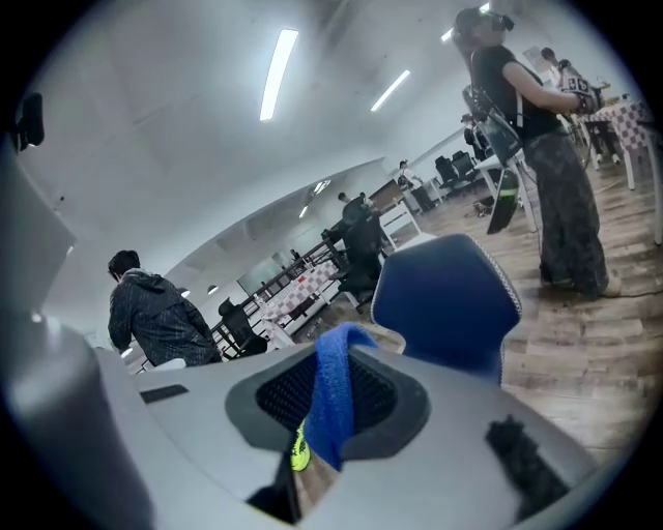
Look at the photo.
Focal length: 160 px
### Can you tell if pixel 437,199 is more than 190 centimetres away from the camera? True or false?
True.

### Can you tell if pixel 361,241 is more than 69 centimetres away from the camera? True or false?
True.

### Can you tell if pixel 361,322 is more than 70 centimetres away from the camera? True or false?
True.

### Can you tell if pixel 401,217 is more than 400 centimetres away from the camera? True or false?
False.

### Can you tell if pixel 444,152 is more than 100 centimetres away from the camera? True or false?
True.

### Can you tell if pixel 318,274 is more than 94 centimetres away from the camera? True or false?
True.

